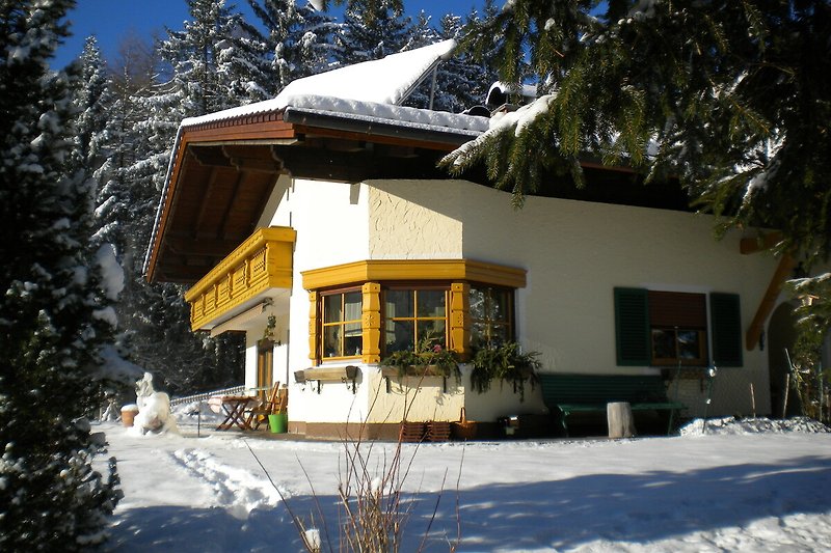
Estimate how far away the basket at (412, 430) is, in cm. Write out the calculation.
Endpoints: (399, 431), (425, 431)
True size ~ 34.0 cm
Size in pixels = 425 - 399 = 26 px
Focal length ~ 840 px
Depth = focal length * true size / size in pixels = 840 * 34.0 / 26 = 1098.5 cm
